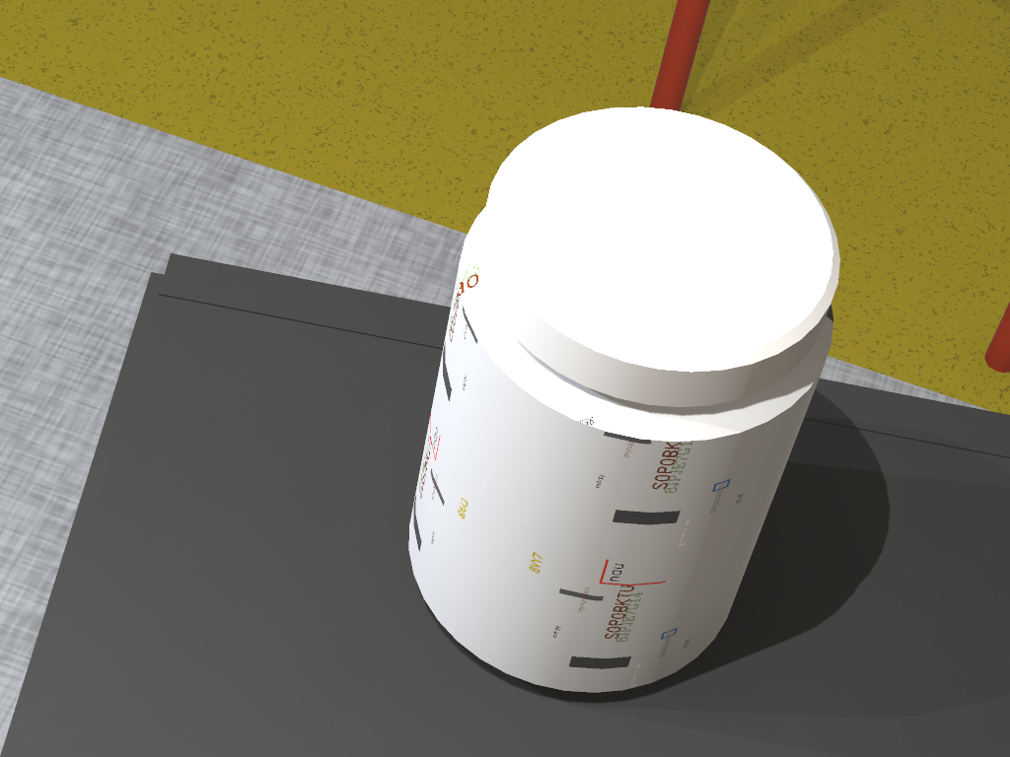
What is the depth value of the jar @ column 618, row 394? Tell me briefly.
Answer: The estimated depth of the jar @ column 618, row 394 from the camera is 46.3 cm.
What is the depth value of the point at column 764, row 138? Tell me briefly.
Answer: The estimated depth of the point at column 764, row 138 from the camera is 219.0 cm.
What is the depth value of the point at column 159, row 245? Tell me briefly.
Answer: The estimated depth of the point at column 159, row 245 from the camera is 98.3 cm.
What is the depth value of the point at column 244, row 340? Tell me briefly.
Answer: The estimated depth of the point at column 244, row 340 from the camera is 59.9 cm.
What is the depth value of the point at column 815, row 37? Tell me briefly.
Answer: The estimated depth of the point at column 815, row 37 from the camera is 229.2 cm.
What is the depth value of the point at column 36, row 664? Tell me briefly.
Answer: The estimated depth of the point at column 36, row 664 from the camera is 52.9 cm.
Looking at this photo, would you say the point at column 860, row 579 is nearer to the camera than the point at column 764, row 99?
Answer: Yes.
